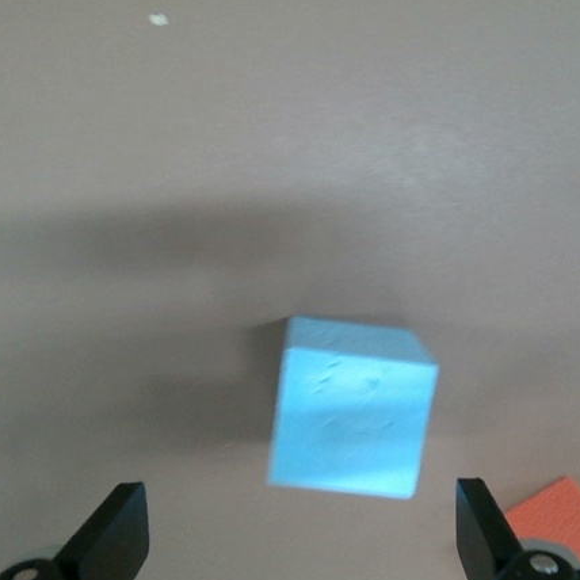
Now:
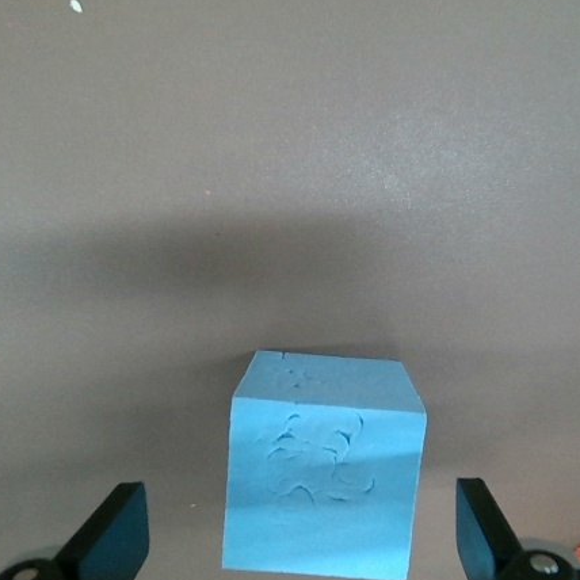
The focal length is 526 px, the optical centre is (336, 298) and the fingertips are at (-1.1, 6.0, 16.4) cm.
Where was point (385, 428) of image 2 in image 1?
[404, 377]
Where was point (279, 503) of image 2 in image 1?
[318, 433]
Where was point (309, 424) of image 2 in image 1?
[345, 372]
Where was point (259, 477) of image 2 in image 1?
[304, 412]
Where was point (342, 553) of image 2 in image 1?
[363, 474]
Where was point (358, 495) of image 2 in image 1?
[379, 429]
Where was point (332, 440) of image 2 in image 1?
[362, 385]
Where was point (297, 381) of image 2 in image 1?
[331, 340]
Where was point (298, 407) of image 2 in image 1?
[337, 358]
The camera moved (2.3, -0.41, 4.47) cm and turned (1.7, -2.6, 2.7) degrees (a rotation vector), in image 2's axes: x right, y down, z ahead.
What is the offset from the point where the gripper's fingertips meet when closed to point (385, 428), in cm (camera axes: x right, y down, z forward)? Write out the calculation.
Match in image 1: (404, 377)
Lens distortion: small
Corrected for the turn = (404, 377) rotated by (-1.7, 2.6, -2.7) degrees = (433, 390)
Parallax in x = 433 − 385 = 48 px
Pixels from centre = 433 − 336 = 97 px
Depth = (focal length × move right − pixels from centre × move ahead) / parallax = (526 × 2.3 − 97 × 4.47) / 48 = (1209.8 − 433.59) / 48 = 776.21 / 48 = 16.2 cm
Right of the camera = (x − centre x) × depth / focal length = (385 − 336) × 16.2 / 526 = 1.5 cm
Down from the camera = (y − centre y) × depth / focal length = (428 − 298) × 16.2 / 526 = 4.0 cm
Offset = (right, down, depth) − fingertips = (1.5, 4.0, 16.2) − (-1.1, 6.0, 16.4) = (2.6, -2.0, -0.2) cm
Would the fingertips close on that exact spot? no
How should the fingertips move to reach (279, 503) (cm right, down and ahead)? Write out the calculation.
Match in image 1: (318, 433)
Lens distortion: small
Corrected for the turn = (318, 433) rotated by (-1.7, 2.6, -2.7) degrees = (349, 450)
Parallax in x = 349 − 279 = 70 px
Pixels from centre = 349 − 336 = 13 px
Depth = (focal length × move right − pixels from centre × move ahead) / parallax = (526 × 2.3 − 13 × 4.47) / 70 = (1209.8 − 58.11) / 70 = 1151.69 / 70 = 16.5 cm
Right of the camera = (x − centre x) × depth / focal length = (279 − 336) × 16.5 / 526 = -1.8 cm
Down from the camera = (y − centre y) × depth / focal length = (503 − 298) × 16.5 / 526 = 6.4 cm
Offset = (right, down, depth) − fingertips = (-1.8, 6.4, 16.5) − (-1.1, 6.0, 16.4) = (-0.7, 0.4, 0.1) cm
Would the fingertips close on that exact spot? yes
